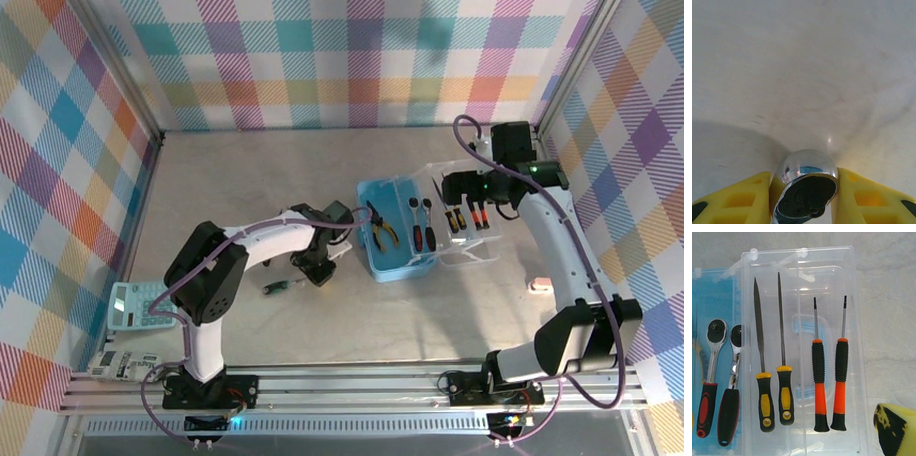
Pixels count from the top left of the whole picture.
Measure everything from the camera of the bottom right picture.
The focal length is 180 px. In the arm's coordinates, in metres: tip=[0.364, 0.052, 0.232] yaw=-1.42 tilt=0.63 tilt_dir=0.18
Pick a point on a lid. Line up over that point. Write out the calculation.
Lid: pixel (796, 348)
Going straight down, the gripper lands at: (784, 394)
Gap right in the image: about 0.020 m
Gap up in the image: about 0.066 m
Image right, in the arm's axes = (cos(yaw), sin(yaw)) = (cos(-1.42), sin(-1.42)) = (0.150, -0.989)
Image up, in the arm's axes = (-sin(yaw), cos(yaw)) = (0.989, 0.150)
Move = gap right * image right + gap up * image up = 0.020 * (0.150, -0.989) + 0.066 * (0.989, 0.150) = (0.068, -0.010) m
Goal = tip + move = (0.364, 0.052) + (0.068, -0.010) = (0.432, 0.042) m
Length of the move = sqrt(0.068^2 + (-0.010)^2) = 0.069 m
Lined up before moving (within 0.02 m)? 0.069 >= 0.02, so no
